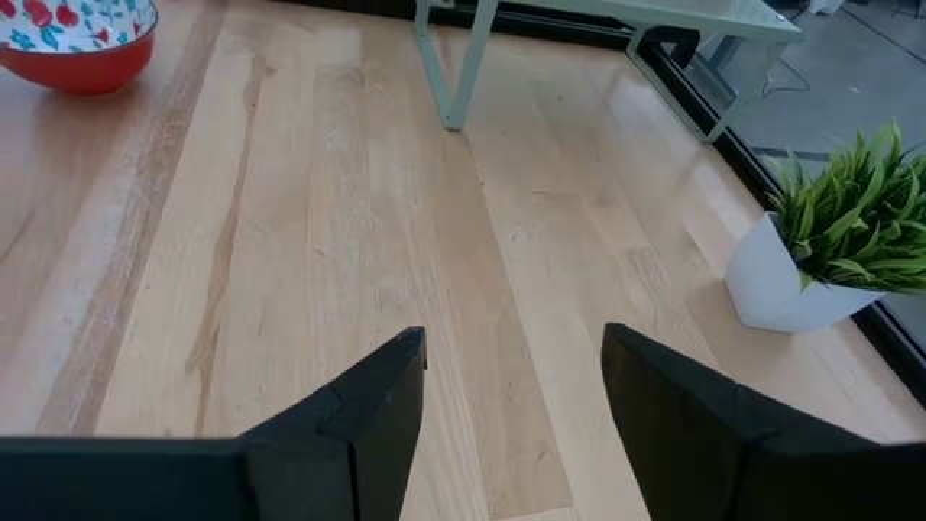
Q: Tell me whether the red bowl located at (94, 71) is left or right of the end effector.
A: left
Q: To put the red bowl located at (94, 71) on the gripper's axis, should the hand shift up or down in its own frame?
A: up
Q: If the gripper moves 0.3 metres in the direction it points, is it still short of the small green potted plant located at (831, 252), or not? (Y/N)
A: N.
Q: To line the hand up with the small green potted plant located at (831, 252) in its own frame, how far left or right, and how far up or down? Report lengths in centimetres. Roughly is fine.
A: right by 22, down by 4
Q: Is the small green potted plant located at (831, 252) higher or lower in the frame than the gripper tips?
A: Higher.
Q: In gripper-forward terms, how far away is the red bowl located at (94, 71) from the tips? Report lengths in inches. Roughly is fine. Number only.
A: 11
